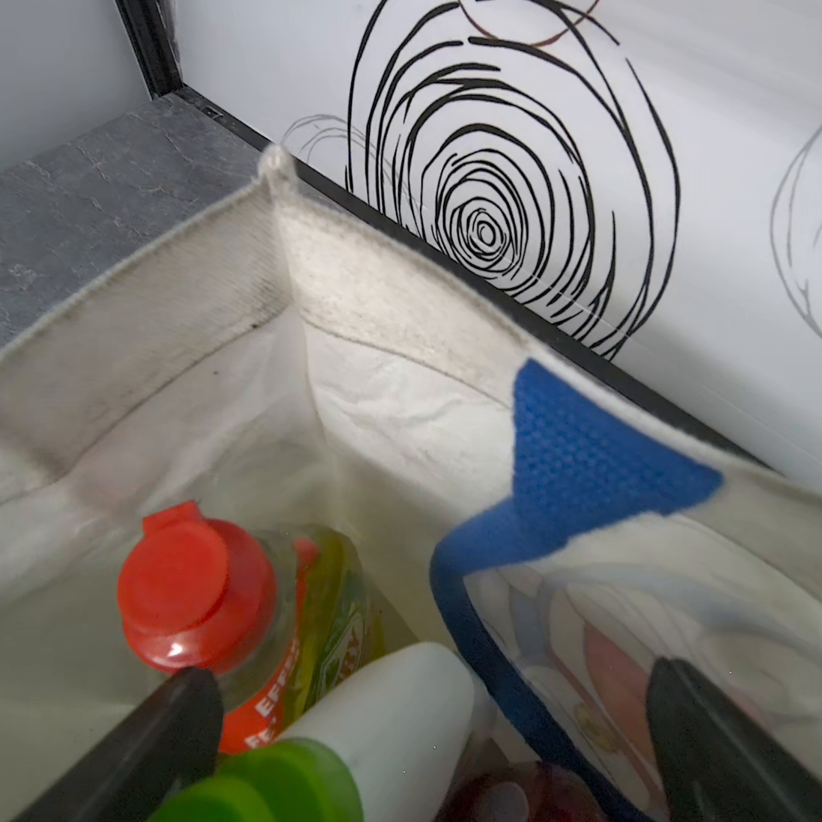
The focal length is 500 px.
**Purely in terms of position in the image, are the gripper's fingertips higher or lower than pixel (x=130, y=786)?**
higher

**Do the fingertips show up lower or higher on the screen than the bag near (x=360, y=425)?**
lower

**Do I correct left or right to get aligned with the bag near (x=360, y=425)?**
left

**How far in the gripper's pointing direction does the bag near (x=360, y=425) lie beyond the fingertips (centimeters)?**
6.5 cm

